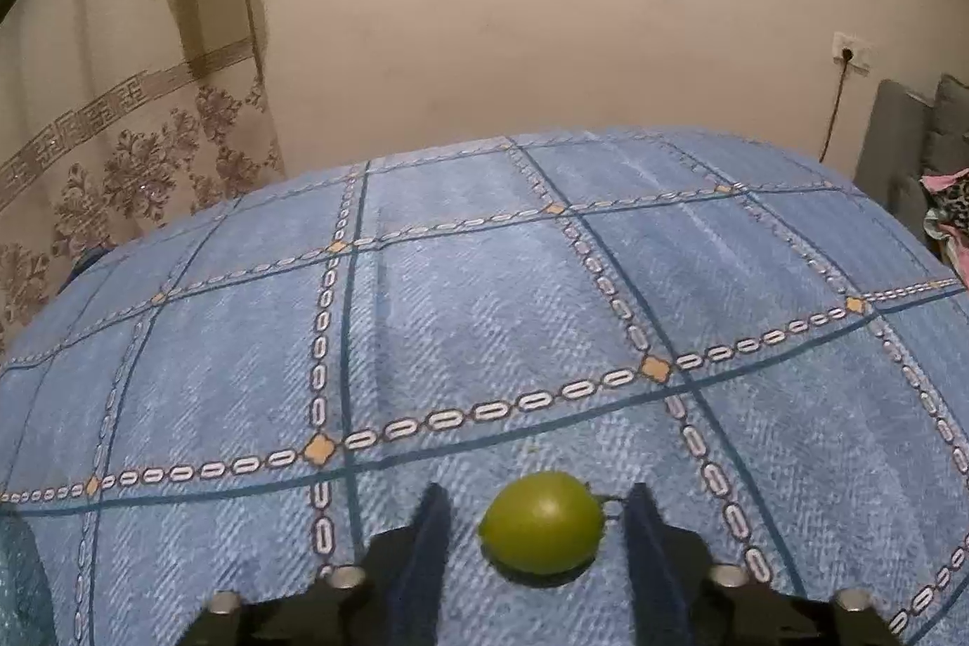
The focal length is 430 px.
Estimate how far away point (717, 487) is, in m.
0.13
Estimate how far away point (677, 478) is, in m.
0.13
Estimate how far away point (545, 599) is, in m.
0.11
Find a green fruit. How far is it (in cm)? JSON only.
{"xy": [544, 526], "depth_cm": 10.2}
